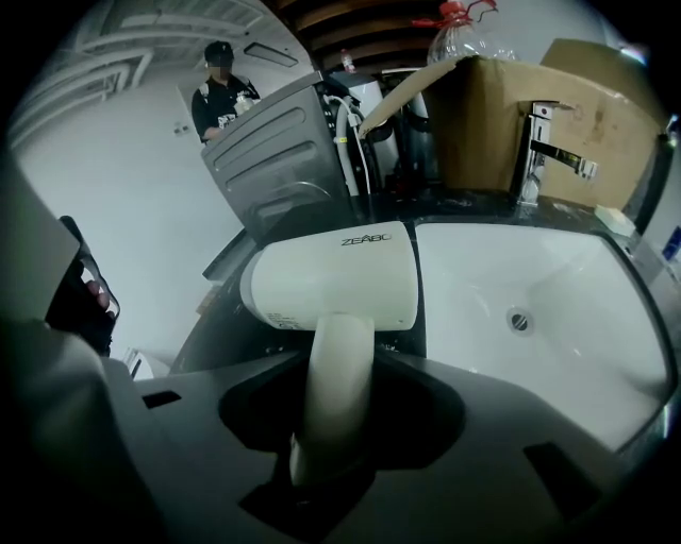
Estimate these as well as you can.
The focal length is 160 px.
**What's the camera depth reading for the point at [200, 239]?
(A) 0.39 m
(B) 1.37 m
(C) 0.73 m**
B

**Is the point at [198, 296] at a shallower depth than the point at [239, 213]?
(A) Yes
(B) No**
B

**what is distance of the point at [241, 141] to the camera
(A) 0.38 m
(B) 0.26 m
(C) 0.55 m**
A

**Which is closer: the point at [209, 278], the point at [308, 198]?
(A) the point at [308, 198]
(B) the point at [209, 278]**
A

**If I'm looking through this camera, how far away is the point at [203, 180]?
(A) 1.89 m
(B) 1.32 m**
B

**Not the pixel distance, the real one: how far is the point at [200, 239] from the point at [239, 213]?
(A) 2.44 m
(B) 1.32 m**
B

